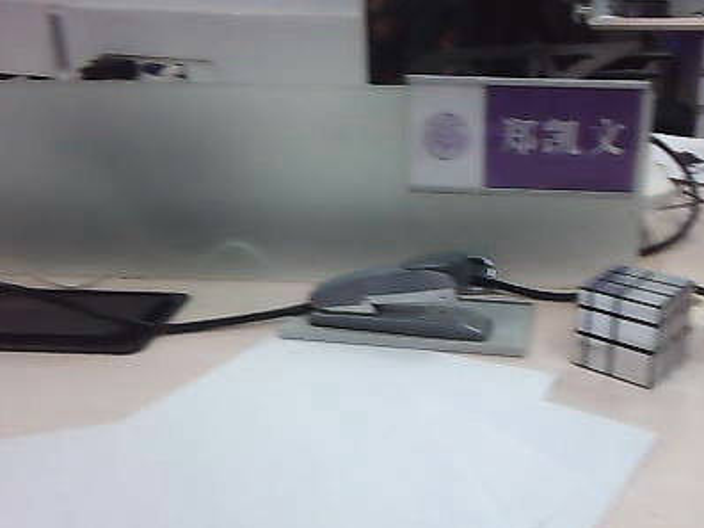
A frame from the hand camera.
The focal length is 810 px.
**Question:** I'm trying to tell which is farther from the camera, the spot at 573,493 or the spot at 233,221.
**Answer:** the spot at 233,221

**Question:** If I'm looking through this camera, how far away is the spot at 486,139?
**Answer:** about 63.4 cm

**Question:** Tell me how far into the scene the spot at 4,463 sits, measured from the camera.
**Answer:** about 46.0 cm

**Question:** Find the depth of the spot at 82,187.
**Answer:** about 71.7 cm

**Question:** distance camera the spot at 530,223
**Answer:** about 65.3 cm

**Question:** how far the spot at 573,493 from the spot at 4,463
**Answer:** about 30.9 cm

